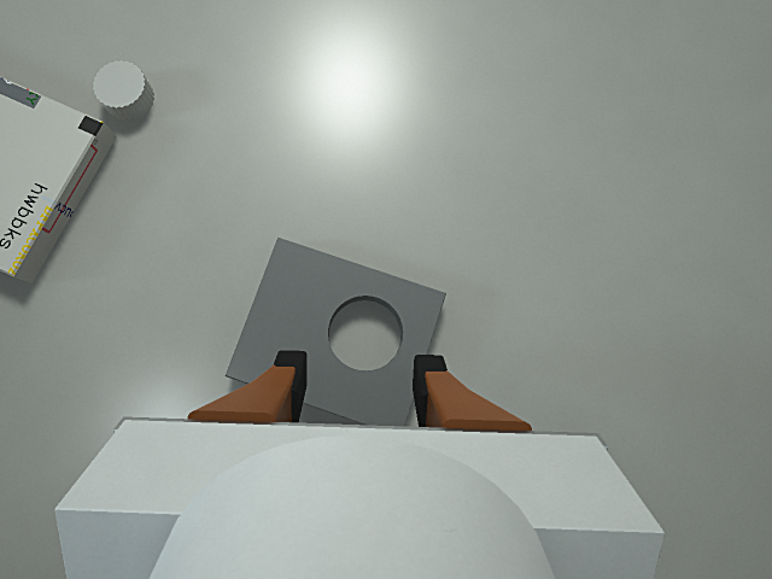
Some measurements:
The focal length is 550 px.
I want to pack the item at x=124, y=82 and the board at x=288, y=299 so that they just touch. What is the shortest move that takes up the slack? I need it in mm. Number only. 83
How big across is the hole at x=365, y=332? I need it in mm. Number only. 28
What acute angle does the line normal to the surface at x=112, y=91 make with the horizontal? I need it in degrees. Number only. 90
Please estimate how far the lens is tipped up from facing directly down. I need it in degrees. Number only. 11
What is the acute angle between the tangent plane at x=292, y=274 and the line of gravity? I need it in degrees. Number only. 90
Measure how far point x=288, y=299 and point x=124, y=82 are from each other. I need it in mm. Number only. 114
